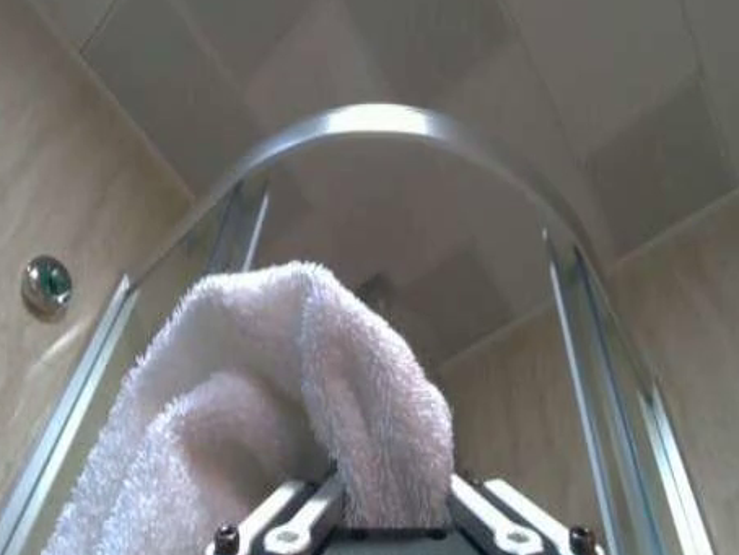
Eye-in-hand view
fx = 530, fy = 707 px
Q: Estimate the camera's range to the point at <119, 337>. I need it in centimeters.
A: Roughly 109.6 cm.
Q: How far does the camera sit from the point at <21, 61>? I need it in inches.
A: Close to 46.6 in.
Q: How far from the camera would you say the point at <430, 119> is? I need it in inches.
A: Somewhere near 37.2 in.
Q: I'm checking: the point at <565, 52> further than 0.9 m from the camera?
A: yes
